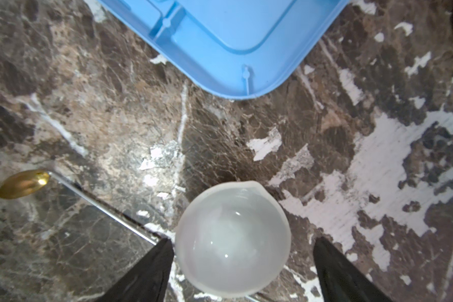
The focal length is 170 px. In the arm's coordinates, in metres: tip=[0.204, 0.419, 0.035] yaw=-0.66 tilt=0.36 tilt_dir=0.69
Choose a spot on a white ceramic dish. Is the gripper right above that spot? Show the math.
White ceramic dish: pixel (229, 229)
Going straight down, the gripper lands at: (239, 237)
Error right in the image ≈ -0.006 m
Error up in the image ≈ 0.006 m
Image right, in the arm's axes = (cos(yaw), sin(yaw)) = (cos(-0.66), sin(-0.66)) = (0.790, -0.613)
Image up, in the arm's axes = (-sin(yaw), cos(yaw)) = (0.613, 0.790)
Move = error right * image right + error up * image up = -0.006 * (0.790, -0.613) + 0.006 * (0.613, 0.790) = (-0.001, 0.008) m
Target = tip + move = (0.204, 0.419) + (-0.001, 0.008) = (0.203, 0.427) m
Length of the move = sqrt((-0.001)^2 + 0.008^2) = 0.008 m
Lined up (within 0.02 m)? 0.008 < 0.02, so yes
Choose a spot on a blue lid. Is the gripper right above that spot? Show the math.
Blue lid: pixel (224, 36)
Going straight down, the gripper lands at: (239, 237)
Error right in the image ≈ -0.007 m
Error up in the image ≈ 0.111 m
Image right, in the arm's axes = (cos(yaw), sin(yaw)) = (cos(-0.66), sin(-0.66)) = (0.790, -0.613)
Image up, in the arm's axes = (-sin(yaw), cos(yaw)) = (0.613, 0.790)
Move = error right * image right + error up * image up = -0.007 * (0.790, -0.613) + 0.111 * (0.613, 0.790) = (0.063, 0.092) m
Target = tip + move = (0.204, 0.419) + (0.063, 0.092) = (0.267, 0.511) m
Length of the move = sqrt(0.063^2 + 0.092^2) = 0.112 m
Lined up (within 0.02 m)? 0.112 >= 0.02, so no
